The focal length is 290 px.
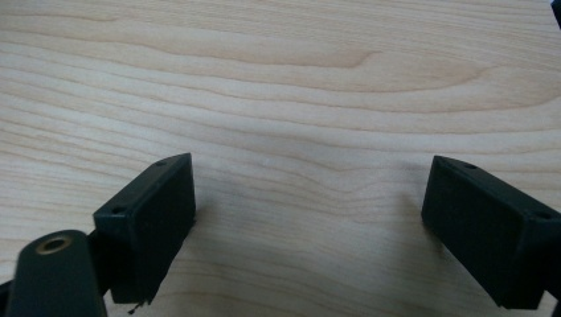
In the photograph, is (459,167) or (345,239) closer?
(459,167)

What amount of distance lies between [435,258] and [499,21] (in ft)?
0.438

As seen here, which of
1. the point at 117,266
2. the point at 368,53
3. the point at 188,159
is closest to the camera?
the point at 117,266

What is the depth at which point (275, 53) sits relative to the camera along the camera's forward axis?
0.139m

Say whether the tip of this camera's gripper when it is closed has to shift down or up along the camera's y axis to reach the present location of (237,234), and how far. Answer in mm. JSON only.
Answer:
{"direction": "down", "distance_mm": 20}

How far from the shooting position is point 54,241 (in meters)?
0.060

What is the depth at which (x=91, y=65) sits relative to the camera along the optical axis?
0.137m

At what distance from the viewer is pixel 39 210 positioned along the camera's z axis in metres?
0.104

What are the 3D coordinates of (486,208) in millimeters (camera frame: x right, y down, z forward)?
(48, 12, 67)

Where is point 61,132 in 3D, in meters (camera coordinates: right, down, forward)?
(-0.091, -0.011, 0.119)

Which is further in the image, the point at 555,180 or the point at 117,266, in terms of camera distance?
the point at 555,180

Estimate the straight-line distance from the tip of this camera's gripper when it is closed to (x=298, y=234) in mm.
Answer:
24

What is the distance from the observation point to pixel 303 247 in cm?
9.8

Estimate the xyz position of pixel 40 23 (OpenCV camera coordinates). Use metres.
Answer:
(-0.126, -0.071, 0.150)

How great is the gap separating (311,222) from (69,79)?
5.03 inches

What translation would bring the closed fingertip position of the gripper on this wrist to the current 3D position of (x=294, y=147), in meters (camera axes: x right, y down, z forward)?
(-0.003, -0.011, 0.003)

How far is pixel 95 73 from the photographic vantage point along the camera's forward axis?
13.4 centimetres

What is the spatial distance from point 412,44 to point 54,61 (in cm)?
17.5

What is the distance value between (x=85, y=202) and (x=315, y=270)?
87 mm

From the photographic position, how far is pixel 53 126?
0.121 meters

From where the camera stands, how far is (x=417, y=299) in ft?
0.296

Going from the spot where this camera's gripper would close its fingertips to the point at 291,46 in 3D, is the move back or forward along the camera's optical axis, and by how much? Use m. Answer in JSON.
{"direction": "forward", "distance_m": 0.029}

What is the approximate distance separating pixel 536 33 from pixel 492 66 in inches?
1.45

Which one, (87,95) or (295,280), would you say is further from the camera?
(87,95)

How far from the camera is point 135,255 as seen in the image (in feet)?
0.203

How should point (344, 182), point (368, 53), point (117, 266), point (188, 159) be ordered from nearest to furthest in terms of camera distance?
point (117, 266) < point (188, 159) < point (344, 182) < point (368, 53)
